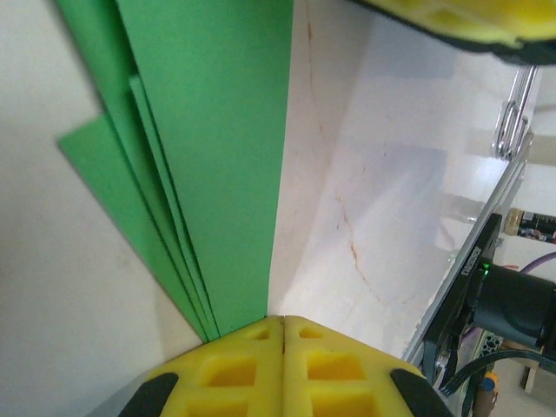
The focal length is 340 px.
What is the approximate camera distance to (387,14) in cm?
7.6

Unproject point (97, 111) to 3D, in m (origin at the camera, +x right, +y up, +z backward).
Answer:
(-0.026, 0.014, -0.048)

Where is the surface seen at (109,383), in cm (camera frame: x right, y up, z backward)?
(-3.1, -3.2, -6.1)

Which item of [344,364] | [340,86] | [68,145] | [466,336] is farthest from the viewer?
[466,336]

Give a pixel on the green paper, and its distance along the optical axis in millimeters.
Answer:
[218,129], 64 millimeters

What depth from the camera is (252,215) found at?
0.077m

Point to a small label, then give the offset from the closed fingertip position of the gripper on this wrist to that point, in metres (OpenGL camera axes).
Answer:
(532,224), offset (0.338, 0.013, -0.359)

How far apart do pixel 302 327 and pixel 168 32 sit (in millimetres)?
68

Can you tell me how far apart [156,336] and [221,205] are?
2.9 cm

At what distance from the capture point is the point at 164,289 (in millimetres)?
65

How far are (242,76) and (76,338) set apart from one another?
0.177ft

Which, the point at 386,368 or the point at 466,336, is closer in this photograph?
the point at 386,368

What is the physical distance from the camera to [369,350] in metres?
0.071

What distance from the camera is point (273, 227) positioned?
0.084 metres

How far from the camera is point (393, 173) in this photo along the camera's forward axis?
0.442ft

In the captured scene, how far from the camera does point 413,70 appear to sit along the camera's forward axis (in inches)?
4.95

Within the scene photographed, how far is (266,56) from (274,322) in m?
0.062

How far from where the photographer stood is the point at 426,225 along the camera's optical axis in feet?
0.617

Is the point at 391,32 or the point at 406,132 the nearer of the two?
the point at 391,32
